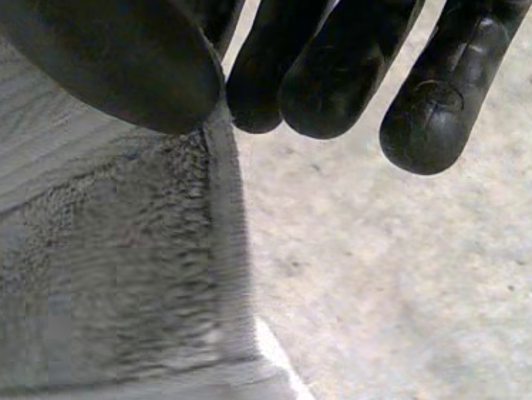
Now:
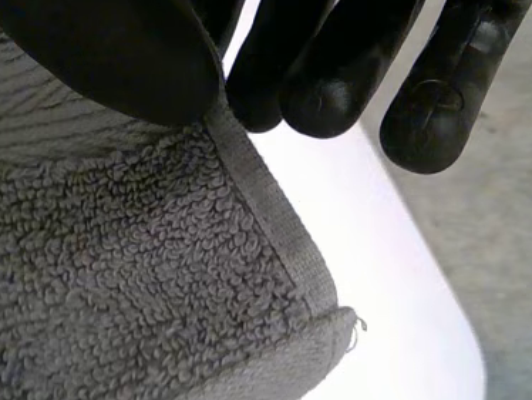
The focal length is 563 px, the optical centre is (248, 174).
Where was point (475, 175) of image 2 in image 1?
out of view
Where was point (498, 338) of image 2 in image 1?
out of view
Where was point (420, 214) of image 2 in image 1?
out of view
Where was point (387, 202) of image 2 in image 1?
out of view
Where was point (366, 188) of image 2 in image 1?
out of view
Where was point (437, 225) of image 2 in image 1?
out of view
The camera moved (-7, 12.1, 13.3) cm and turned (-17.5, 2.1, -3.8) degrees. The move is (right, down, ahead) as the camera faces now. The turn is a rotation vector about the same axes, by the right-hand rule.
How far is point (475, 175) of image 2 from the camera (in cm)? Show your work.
Same point in image 1: out of view, so can't triangulate
Depth by eye ≈ 55.5 cm
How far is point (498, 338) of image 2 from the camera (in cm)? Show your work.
Same point in image 1: out of view, so can't triangulate
Depth by eye ≈ 59.5 cm
